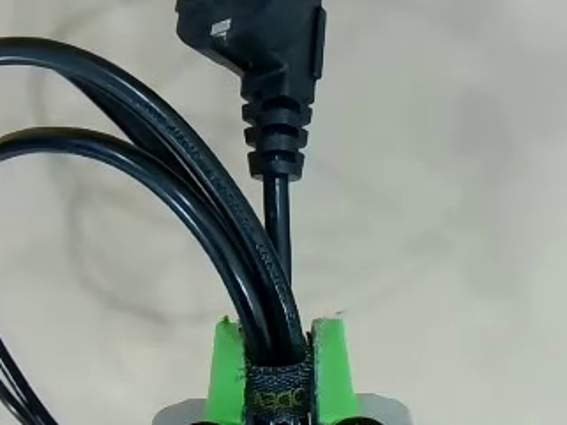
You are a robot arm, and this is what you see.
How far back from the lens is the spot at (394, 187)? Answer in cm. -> The z-distance from the camera to the spot at (394, 187) is 26.7 cm.
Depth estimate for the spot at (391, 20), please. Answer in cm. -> From where the picture was taken, the spot at (391, 20) is about 24.1 cm away.
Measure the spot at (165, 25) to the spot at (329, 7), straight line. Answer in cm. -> From the spot at (165, 25) to the spot at (329, 7) it is 6.4 cm.
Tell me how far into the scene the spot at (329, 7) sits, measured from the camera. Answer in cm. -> The range from the camera to the spot at (329, 7) is 23.9 cm.
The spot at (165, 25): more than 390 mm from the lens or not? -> no
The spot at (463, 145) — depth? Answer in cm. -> The depth of the spot at (463, 145) is 26.1 cm.
